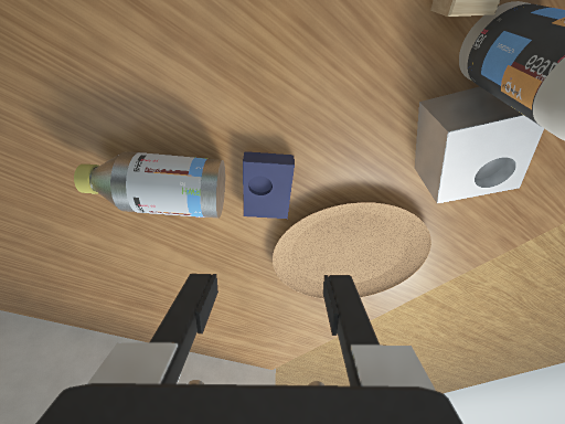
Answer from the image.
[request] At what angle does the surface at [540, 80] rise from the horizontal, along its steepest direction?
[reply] 89°
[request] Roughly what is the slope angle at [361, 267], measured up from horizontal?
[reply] 0°
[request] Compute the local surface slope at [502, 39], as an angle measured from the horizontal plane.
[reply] 90°
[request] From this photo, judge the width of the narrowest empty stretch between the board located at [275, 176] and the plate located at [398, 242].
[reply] 0.6 inches
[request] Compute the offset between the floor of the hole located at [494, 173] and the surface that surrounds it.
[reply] 0.5 inches
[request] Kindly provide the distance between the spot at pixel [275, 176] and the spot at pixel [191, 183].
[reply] 3.4 inches
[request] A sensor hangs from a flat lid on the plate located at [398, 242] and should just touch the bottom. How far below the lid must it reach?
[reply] 0.5 inches
